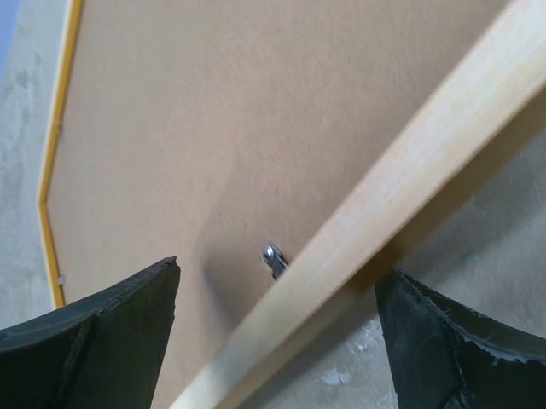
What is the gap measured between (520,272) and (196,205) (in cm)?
20.0

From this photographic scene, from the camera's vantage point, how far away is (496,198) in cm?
16.1

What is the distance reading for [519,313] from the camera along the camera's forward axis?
155 mm

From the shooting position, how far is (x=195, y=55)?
10.33 inches

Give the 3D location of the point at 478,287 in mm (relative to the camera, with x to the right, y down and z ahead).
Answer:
(97, 39, 166)

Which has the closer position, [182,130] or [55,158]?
[182,130]

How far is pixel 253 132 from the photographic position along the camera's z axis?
0.751 ft

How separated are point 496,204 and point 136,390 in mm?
161

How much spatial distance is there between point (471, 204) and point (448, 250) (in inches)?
0.98

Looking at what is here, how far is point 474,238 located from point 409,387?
94mm

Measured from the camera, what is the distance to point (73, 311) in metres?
0.09

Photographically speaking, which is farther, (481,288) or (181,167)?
(181,167)

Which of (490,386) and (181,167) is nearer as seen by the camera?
(490,386)

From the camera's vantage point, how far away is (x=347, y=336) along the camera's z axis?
0.21 metres

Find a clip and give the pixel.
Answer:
(273, 256)

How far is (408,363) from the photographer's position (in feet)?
0.33

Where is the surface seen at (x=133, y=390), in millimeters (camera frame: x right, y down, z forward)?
(-40, 53, 106)

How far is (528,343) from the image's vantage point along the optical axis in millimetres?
67
